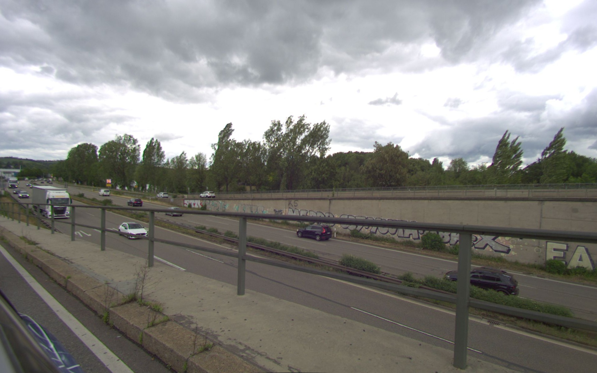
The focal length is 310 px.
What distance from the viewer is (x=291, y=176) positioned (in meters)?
67.6

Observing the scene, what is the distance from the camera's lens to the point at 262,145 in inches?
2652

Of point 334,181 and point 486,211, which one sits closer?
point 486,211

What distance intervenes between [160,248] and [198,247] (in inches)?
135

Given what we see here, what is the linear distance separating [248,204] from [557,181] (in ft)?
134

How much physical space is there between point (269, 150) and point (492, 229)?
143 feet

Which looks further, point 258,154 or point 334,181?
point 258,154

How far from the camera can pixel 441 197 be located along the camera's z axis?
3826 centimetres

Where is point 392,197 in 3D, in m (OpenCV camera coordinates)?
(11.13, 1.32, 35.17)

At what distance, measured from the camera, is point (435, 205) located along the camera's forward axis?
32.1 meters

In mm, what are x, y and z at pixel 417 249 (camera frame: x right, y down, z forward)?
(12771, 6451, 31965)

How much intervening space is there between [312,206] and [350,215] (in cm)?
616

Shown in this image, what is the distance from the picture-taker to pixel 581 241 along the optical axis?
80.9ft

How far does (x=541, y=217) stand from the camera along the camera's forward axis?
26.4m

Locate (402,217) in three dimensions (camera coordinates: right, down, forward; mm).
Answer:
(12019, 3400, 34326)

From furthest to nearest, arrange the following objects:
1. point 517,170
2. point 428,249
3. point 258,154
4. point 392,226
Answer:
point 258,154 > point 517,170 > point 392,226 > point 428,249

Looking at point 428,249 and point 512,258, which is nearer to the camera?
point 512,258

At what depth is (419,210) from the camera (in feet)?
109

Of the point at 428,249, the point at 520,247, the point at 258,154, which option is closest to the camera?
the point at 520,247

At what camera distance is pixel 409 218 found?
33872 millimetres

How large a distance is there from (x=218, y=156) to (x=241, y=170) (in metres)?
12.1

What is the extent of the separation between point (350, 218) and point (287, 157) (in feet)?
90.0

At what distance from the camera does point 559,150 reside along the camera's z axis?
33324 mm
